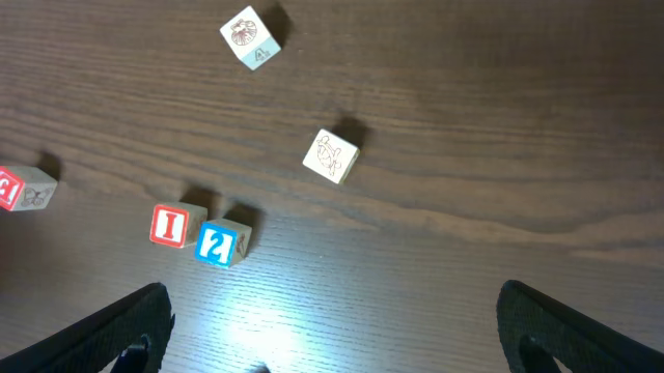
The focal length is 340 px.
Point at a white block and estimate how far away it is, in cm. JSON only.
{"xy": [333, 153], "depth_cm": 24.0}
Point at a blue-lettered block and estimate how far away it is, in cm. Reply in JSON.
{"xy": [224, 234], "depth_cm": 25.4}
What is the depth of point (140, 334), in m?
0.080
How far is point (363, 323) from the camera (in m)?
0.267
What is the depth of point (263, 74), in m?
0.280
